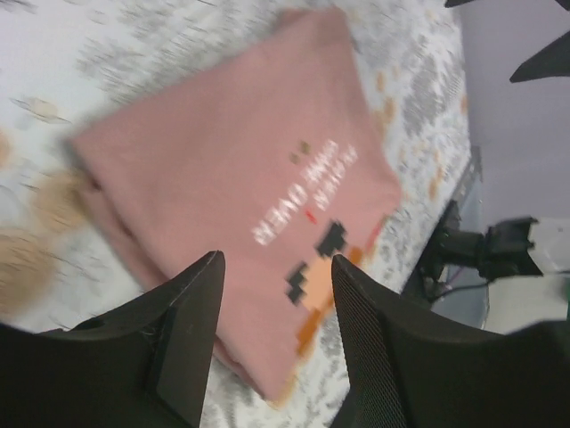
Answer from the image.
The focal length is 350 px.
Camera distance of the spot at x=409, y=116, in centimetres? The spot at x=409, y=116 is at a depth of 47.3 centimetres.
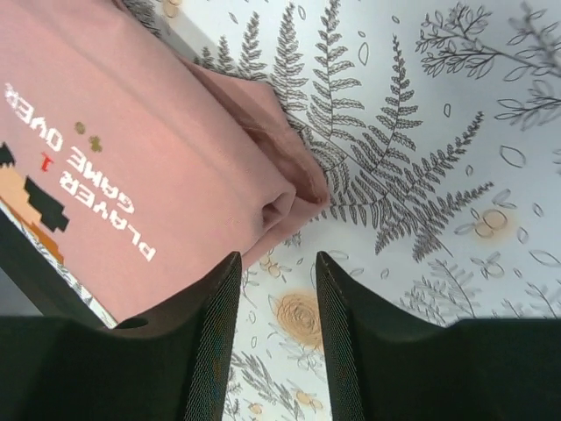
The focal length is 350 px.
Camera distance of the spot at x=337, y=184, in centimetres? The spot at x=337, y=184 is at a depth of 16.8 centimetres.
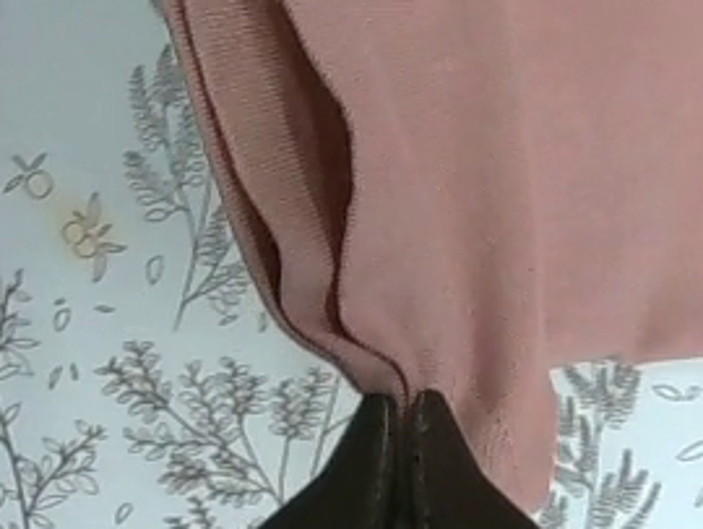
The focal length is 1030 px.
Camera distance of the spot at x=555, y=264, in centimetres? The spot at x=555, y=264 is at a depth of 23.1 centimetres.
